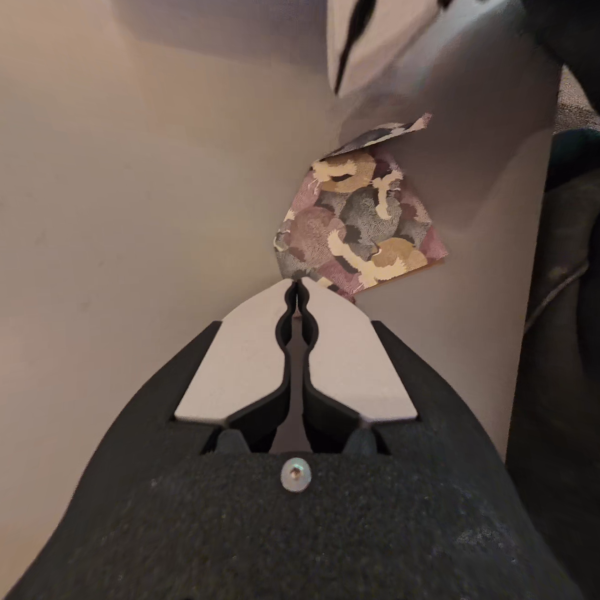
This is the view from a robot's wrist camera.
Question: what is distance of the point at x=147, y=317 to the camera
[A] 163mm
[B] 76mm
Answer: [A]

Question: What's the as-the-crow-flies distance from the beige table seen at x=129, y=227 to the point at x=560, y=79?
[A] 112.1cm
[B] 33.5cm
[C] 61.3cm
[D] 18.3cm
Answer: [B]

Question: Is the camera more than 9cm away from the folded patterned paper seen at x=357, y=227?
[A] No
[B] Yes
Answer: [B]

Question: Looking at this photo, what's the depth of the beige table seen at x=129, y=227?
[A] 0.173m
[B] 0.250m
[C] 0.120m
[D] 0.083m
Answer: [A]

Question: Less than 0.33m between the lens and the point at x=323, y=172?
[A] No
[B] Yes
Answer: [B]

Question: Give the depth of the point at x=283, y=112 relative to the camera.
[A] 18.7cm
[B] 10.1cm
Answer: [A]

